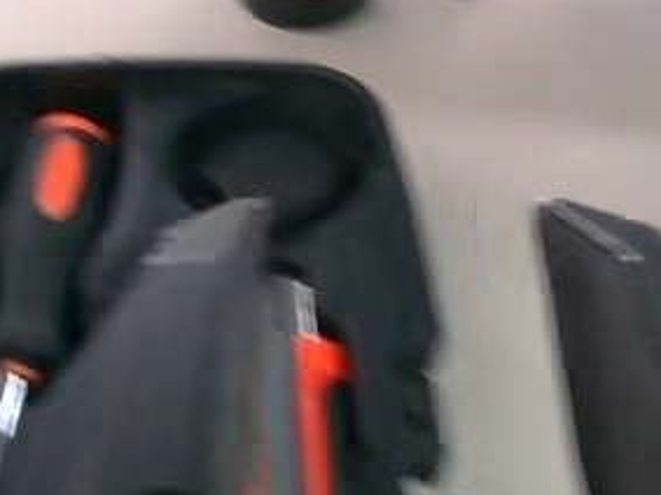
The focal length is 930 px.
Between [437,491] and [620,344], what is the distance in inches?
5.60

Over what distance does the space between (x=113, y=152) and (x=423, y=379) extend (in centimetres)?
11.0

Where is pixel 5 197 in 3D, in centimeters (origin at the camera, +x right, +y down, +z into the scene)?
(-8.6, -1.3, 24.3)

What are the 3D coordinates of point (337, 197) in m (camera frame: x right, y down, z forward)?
(0.002, -0.014, 0.246)

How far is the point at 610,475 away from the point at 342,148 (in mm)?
186

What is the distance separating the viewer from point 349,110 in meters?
0.257

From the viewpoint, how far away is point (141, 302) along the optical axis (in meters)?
0.075

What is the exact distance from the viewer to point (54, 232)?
22.8 centimetres

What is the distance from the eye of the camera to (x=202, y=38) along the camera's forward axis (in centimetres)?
31.9

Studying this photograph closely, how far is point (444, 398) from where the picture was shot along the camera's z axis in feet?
0.742

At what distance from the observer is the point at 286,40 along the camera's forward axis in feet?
1.044

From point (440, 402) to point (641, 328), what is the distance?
0.511ft

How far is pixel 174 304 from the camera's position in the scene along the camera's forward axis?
7.4cm

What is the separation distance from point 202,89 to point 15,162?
56mm

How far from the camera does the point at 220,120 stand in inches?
10.43

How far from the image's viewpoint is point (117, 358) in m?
0.069

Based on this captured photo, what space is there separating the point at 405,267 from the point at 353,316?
0.017 meters

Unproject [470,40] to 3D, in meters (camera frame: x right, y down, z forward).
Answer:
(0.049, -0.073, 0.319)
